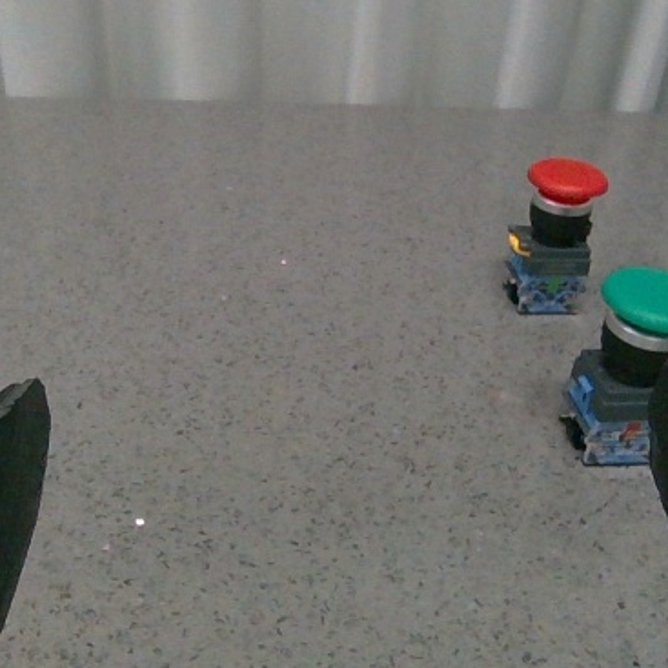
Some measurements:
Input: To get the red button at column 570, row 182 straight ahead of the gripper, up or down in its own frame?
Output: Down.
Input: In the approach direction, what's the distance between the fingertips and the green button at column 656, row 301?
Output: ~138 mm.
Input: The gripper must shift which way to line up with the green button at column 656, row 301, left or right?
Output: Right.
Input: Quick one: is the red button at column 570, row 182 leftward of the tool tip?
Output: No.
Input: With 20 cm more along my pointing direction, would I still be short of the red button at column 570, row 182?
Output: Yes.
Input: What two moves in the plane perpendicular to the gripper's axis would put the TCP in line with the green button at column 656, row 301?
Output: 131 mm to the right; 79 mm down.
